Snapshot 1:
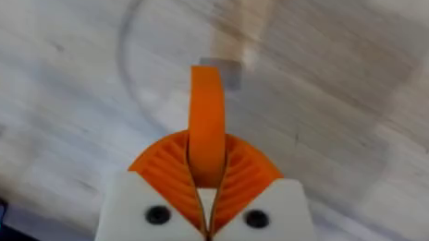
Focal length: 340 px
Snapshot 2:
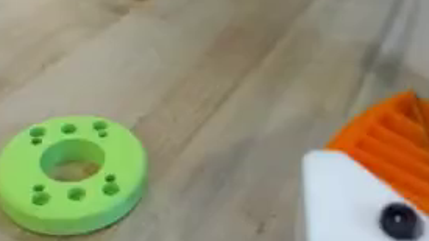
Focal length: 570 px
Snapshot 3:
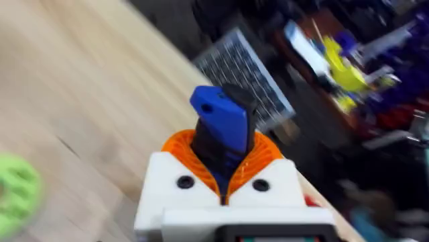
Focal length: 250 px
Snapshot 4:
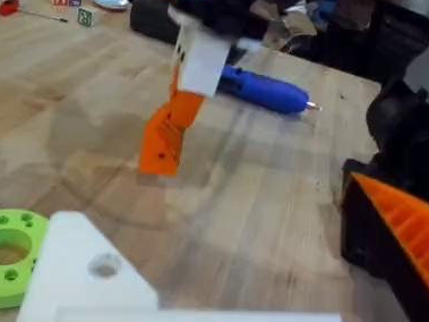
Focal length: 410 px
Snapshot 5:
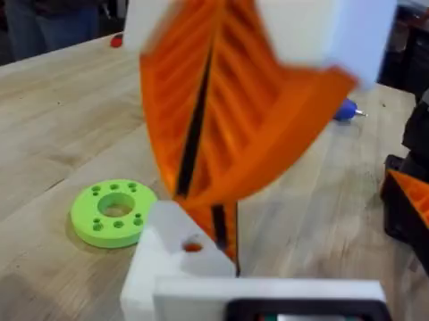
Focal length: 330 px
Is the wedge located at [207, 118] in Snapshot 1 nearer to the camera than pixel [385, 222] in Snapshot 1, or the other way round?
The wedge located at [207, 118] in Snapshot 1
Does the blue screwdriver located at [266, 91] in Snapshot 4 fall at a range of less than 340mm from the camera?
No
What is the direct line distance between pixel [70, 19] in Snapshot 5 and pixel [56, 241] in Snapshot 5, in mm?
Around 1064mm
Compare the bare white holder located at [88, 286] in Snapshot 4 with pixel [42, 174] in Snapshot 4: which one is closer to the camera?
The bare white holder located at [88, 286] in Snapshot 4
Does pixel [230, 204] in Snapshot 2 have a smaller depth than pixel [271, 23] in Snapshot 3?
Yes
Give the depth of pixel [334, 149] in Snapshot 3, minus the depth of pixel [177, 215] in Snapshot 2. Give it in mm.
2280mm
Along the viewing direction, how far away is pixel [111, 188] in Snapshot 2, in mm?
Around 355mm
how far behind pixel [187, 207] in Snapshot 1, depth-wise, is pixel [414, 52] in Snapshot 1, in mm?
Around 88mm
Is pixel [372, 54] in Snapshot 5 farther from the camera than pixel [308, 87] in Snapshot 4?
No
